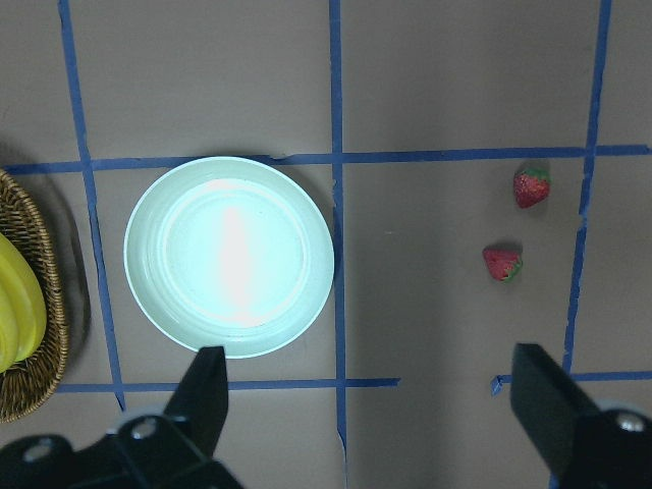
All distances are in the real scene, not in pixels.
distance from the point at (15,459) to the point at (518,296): 0.462 m
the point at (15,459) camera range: 0.090 m
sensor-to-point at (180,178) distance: 0.433 m
